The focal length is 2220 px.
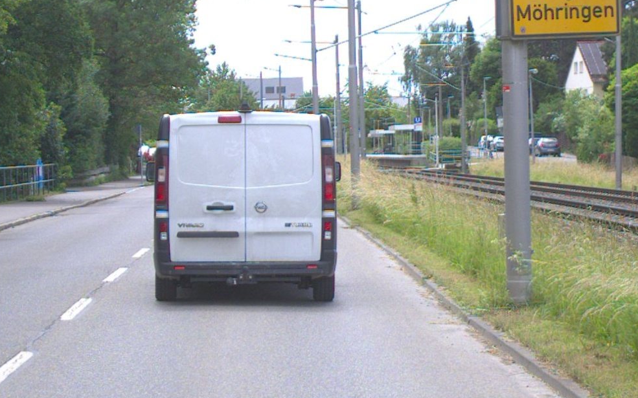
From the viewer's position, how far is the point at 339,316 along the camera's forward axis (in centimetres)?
2094

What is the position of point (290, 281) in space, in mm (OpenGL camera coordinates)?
(-272, -795, -21340)

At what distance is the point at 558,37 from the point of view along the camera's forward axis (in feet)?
65.3

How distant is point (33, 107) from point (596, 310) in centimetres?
6040

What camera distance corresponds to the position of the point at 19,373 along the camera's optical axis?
614 inches

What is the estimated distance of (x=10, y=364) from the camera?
16076 mm

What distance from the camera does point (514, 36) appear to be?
20.0 metres

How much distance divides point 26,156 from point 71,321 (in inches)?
2153

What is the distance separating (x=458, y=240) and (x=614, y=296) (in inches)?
597

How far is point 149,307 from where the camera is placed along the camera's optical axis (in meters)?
21.8

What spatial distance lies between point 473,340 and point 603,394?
185 inches

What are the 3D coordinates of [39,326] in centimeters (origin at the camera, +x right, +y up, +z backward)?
(-243, -110, -1925)

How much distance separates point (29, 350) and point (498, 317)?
15.1 feet

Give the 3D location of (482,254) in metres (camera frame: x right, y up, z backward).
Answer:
(2.05, -0.68, -27.95)

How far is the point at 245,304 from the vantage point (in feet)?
72.4

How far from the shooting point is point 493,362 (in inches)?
644

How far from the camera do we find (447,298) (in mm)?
23872
